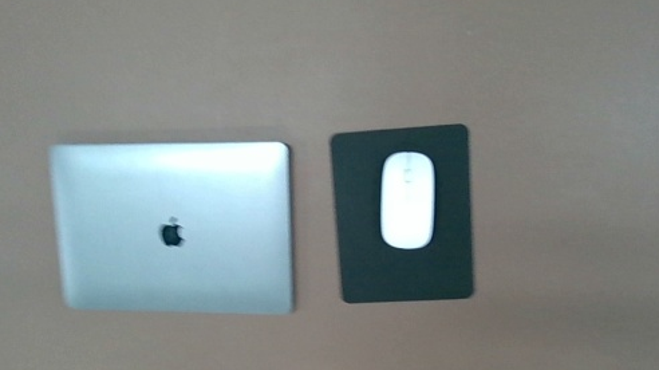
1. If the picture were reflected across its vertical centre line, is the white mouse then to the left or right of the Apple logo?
left
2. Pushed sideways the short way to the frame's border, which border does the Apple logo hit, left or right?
left
